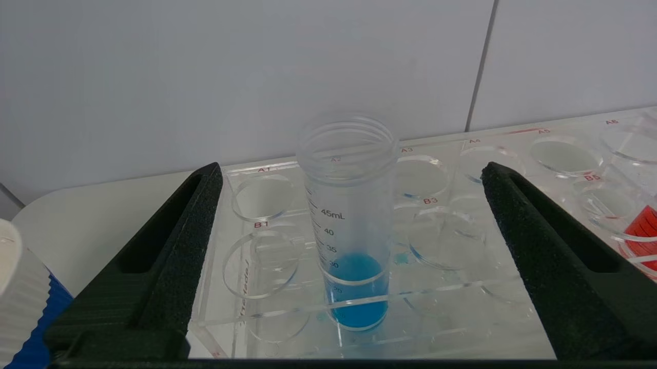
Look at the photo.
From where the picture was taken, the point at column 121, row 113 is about 25.4 centimetres away.
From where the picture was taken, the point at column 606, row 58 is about 26.2 centimetres away.
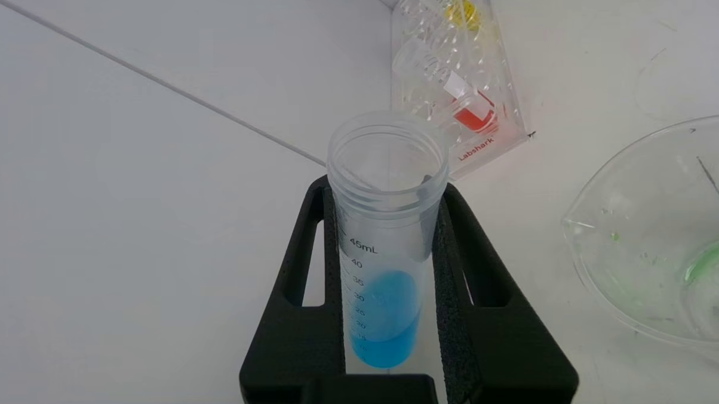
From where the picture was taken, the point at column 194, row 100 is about 35.3 centimetres away.
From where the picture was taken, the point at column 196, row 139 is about 33.9 centimetres away.
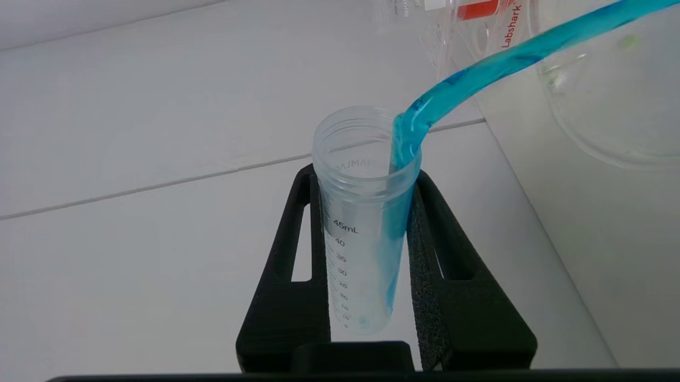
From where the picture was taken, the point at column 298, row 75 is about 47.0 centimetres away.
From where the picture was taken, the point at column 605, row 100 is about 23.5 centimetres away.
